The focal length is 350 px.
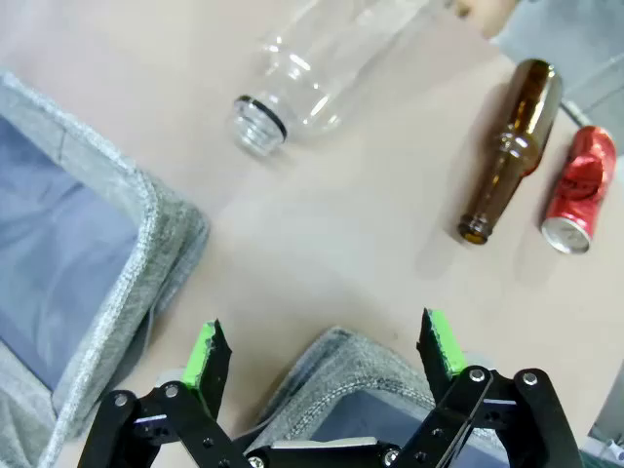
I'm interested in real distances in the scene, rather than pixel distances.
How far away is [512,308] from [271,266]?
20.6 centimetres

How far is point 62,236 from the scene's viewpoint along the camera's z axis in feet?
0.75

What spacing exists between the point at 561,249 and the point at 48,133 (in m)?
0.46

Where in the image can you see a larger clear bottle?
[322,68]

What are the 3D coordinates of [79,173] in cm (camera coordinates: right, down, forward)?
(-17.7, -5.2, 22.7)

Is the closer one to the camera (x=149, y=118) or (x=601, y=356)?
(x=149, y=118)

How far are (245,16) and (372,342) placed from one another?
11.57 inches

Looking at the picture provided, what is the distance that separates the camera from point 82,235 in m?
0.23

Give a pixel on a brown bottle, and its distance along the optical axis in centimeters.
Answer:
(512, 146), 24.4 centimeters

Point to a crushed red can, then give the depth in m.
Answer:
[580, 190], 0.252 m

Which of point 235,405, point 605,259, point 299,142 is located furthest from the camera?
point 605,259

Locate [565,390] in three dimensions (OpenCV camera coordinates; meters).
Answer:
(0.254, 0.150, 0.270)

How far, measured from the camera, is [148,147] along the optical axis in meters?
0.25

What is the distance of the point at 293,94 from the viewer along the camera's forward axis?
0.27 metres

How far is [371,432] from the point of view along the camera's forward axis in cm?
24.1

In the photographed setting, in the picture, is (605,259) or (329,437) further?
(605,259)

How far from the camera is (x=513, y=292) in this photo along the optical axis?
0.27 m

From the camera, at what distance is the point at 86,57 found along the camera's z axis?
24.8cm

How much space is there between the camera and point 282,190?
257mm

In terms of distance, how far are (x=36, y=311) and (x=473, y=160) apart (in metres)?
0.38
